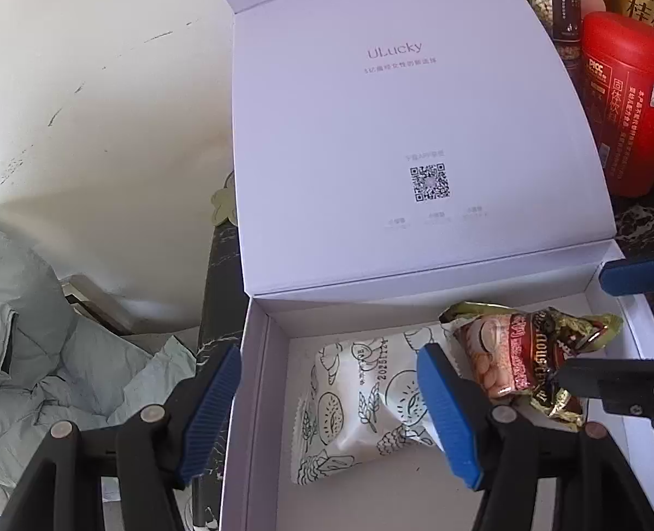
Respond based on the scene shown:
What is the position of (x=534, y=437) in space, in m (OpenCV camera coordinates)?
(0.050, 0.042, 0.062)

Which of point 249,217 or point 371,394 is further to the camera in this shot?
point 249,217

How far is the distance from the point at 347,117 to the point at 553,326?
0.158m

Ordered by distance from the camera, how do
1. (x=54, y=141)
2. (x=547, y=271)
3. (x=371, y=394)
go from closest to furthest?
(x=371, y=394) → (x=547, y=271) → (x=54, y=141)

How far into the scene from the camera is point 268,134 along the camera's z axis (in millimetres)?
191

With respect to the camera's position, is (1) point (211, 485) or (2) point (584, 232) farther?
(1) point (211, 485)

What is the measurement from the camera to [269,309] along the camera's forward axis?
199mm

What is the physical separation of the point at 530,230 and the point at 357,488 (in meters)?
0.170

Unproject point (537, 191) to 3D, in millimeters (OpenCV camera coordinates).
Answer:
(114, -39, 153)

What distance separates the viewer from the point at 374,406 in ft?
0.461

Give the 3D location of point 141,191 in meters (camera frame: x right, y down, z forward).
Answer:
(-0.275, -0.108, 0.434)

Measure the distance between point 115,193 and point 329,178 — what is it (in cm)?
41.2

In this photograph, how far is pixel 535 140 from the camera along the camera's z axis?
15.3 centimetres

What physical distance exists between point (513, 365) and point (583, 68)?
239 mm

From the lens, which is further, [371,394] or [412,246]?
[412,246]

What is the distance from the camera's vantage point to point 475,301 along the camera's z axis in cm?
18.9

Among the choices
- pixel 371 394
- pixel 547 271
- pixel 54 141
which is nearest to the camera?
pixel 371 394

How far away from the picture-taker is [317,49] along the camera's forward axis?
0.187m

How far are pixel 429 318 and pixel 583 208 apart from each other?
11.8 centimetres

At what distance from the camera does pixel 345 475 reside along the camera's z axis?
0.542 ft

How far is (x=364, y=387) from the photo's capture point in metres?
0.148

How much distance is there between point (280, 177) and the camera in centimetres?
18.8

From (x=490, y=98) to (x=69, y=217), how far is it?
1.992 feet
